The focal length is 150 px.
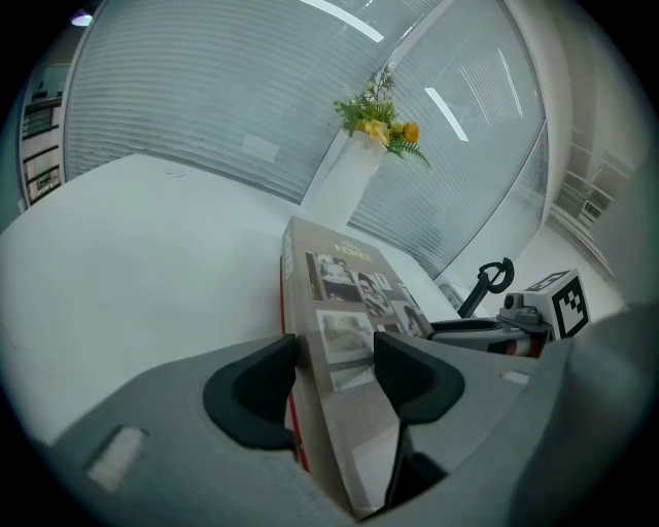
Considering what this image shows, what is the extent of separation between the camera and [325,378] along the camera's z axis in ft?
0.245

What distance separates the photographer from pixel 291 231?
0.144m

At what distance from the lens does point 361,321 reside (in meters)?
0.111

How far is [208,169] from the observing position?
0.330 m

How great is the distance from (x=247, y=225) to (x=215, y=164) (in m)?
0.271

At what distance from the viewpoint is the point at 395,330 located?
120 millimetres

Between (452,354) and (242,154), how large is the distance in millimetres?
530

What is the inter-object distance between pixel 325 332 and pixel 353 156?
0.923ft

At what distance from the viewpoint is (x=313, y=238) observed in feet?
0.479

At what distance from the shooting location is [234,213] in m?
0.269

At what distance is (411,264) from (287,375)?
2.357 feet

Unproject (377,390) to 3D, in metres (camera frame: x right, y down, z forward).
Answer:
(0.030, 0.083, 0.081)

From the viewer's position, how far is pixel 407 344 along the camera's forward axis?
0.066m

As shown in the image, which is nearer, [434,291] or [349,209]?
[349,209]

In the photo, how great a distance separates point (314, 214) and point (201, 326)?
261 millimetres

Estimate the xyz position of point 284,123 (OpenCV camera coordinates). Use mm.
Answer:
(-119, -365, 318)

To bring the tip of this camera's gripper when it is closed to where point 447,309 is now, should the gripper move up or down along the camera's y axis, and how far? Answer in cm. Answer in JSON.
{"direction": "down", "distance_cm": 13.0}

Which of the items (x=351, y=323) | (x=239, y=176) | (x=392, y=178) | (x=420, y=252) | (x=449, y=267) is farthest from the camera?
(x=449, y=267)

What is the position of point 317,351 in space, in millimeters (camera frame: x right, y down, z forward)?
(-7, 54, 85)

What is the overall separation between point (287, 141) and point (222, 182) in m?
0.206

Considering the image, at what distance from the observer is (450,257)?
95.2cm

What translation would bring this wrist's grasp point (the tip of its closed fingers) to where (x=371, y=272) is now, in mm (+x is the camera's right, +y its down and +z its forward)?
(33, -43, 41)

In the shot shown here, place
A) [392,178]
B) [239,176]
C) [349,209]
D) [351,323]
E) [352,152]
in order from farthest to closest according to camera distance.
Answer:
[392,178] > [239,176] > [349,209] > [352,152] > [351,323]

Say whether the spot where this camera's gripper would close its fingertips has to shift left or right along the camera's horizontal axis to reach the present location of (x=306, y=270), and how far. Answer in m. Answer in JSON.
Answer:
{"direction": "left", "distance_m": 0.027}

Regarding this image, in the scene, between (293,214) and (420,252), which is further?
(420,252)

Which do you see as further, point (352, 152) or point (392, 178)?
point (392, 178)

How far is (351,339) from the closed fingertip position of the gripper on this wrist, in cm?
1.2
